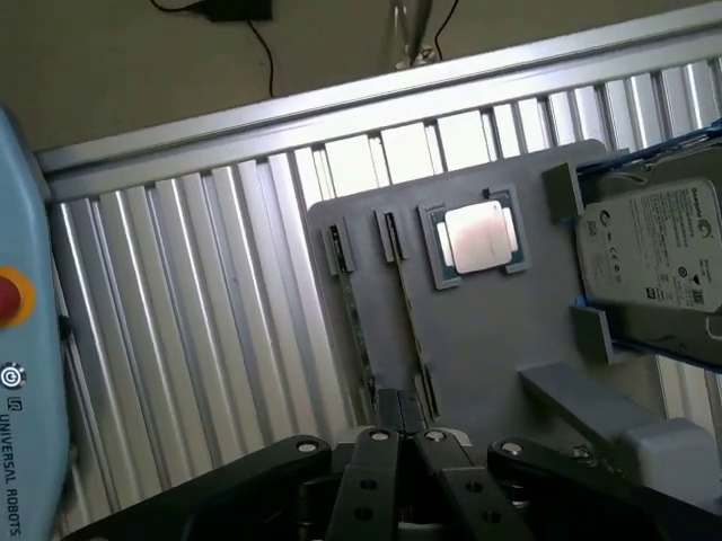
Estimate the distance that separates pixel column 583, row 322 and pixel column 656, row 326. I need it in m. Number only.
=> 0.055
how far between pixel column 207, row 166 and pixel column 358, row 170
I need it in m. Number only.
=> 0.104
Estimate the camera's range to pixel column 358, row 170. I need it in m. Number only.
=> 0.305
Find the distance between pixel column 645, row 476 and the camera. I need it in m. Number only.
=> 0.170
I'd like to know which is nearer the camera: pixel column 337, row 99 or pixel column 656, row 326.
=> pixel column 656, row 326
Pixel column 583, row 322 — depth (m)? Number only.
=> 0.288
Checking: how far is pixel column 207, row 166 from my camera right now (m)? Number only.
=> 0.305
